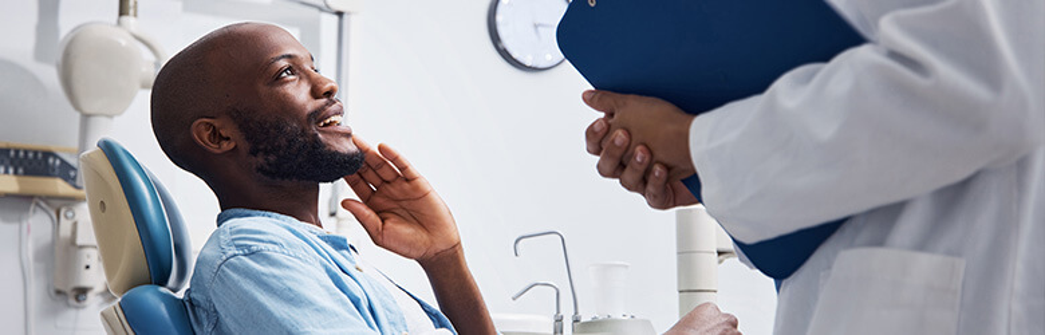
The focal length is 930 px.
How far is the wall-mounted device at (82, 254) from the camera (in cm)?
195.9
